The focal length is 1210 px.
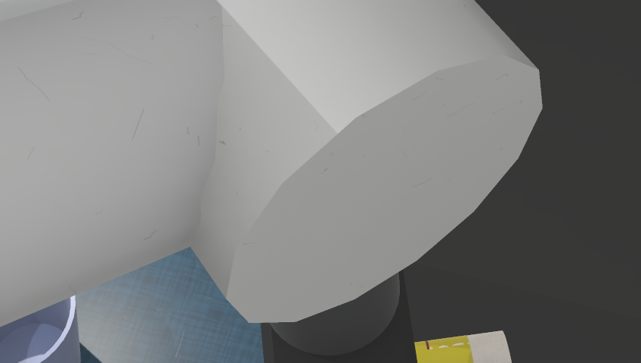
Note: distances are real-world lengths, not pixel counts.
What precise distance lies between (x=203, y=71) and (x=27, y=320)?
0.64 metres

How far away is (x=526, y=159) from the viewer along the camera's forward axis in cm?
162.2

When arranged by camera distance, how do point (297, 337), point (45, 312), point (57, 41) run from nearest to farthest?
point (57, 41) < point (297, 337) < point (45, 312)

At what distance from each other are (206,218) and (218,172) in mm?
11

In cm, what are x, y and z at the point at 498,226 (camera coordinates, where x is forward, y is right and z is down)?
(157.1, 23.0, 5.8)

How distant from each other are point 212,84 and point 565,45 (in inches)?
60.14

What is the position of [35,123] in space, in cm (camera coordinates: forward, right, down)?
(22.3, -5.2, -1.1)

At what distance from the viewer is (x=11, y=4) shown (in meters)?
0.24

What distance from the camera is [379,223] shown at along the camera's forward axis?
0.902 feet

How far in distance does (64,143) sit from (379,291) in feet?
0.54

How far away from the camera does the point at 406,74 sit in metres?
0.23

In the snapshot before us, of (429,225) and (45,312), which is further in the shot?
(45,312)

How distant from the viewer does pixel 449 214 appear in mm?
296

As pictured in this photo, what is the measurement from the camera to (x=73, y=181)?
22.7cm

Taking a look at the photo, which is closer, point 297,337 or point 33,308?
point 33,308

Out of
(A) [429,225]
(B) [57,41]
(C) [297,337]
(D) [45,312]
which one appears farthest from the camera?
(D) [45,312]

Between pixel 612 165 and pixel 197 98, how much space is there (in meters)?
1.44

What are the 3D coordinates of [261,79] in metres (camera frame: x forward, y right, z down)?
(0.240, -0.012, -0.020)

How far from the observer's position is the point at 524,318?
59.29 inches

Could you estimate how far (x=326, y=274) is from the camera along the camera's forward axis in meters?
0.28

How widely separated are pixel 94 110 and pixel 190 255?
0.65 m

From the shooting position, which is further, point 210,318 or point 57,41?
point 210,318

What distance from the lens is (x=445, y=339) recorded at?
1.648ft
